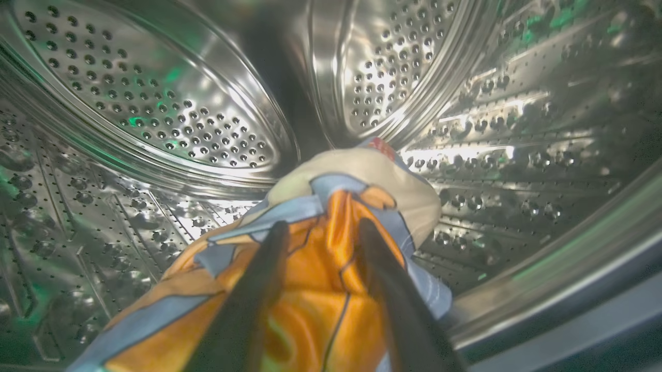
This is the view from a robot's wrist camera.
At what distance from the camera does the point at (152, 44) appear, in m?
The camera is 0.24 metres from the point at (152, 44).
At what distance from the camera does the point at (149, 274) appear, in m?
The camera is 0.23 metres from the point at (149, 274).
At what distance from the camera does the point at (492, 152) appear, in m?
The camera is 0.26 metres from the point at (492, 152).
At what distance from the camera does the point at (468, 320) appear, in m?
The camera is 0.13 metres from the point at (468, 320).
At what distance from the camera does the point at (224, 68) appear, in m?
The camera is 0.27 metres from the point at (224, 68).
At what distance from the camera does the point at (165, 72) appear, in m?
The camera is 0.26 metres from the point at (165, 72).
